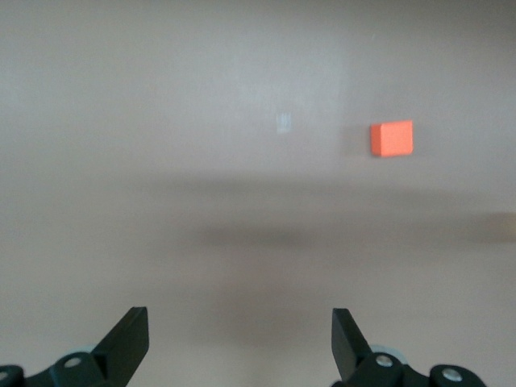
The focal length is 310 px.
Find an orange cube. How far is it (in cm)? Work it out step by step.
Location: (391, 137)
Opposite edges: (391, 122), (392, 156)
Span in pixels = sqrt((392 - 391)**2 + (156 - 122)**2) = 34 px
Actual span ~ 5.3 cm
Distance = focal length * actual span / span in pixels = 310 * 5.3 / 34 = 48.3 cm
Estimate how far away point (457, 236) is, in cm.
57.2
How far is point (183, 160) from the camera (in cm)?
54.5
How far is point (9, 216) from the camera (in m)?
0.568
